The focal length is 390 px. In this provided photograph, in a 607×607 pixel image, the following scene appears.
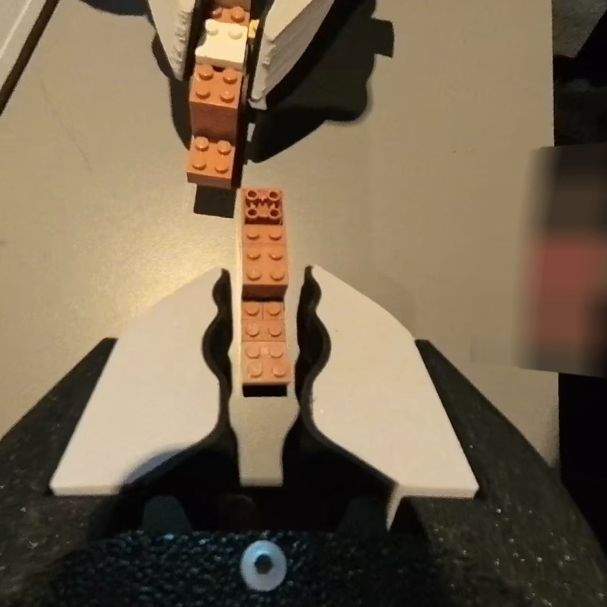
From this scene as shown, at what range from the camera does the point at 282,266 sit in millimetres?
124

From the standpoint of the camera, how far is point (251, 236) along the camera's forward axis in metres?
0.126

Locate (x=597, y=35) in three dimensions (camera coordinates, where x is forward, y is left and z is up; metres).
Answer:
(0.446, -0.312, 0.288)

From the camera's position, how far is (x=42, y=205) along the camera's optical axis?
0.140m

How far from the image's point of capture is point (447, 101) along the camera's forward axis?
0.192m

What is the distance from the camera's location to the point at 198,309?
3.97 inches

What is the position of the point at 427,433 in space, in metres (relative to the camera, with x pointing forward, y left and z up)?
(0.073, -0.022, -0.024)

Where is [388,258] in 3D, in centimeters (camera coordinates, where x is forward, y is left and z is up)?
(16.4, -3.4, 1.9)

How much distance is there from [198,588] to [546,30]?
0.284 meters

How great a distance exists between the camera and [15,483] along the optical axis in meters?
0.058

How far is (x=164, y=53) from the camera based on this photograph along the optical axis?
168 millimetres

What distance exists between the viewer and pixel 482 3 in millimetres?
213

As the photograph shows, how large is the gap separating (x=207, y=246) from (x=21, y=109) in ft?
0.316

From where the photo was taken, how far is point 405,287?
0.162 m

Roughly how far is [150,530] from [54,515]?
0.015m
